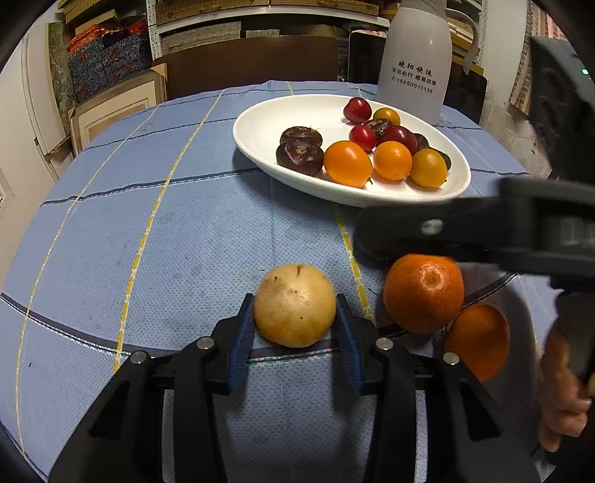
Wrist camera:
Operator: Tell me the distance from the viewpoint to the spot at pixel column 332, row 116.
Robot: 11.4 in
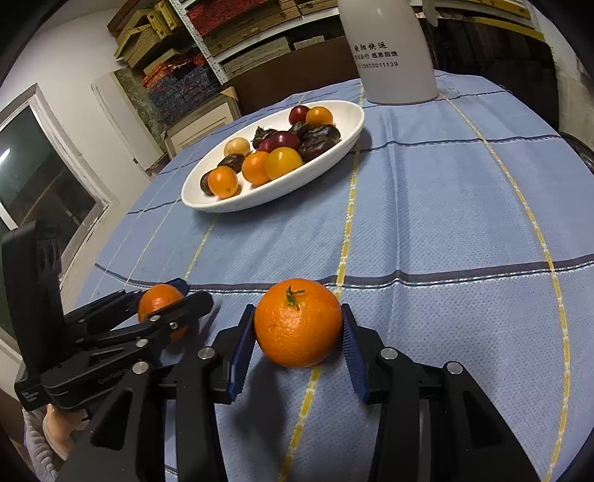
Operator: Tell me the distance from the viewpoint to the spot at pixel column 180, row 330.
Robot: 5.6 in
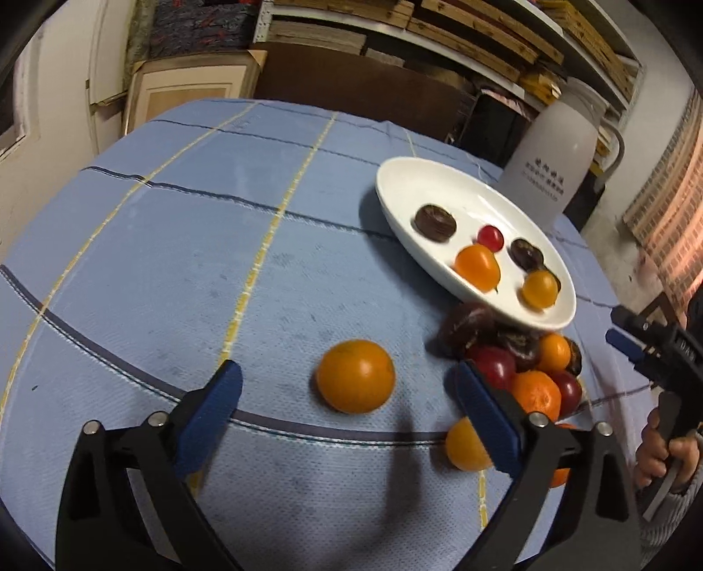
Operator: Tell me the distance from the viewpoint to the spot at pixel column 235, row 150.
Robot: 11.0 in
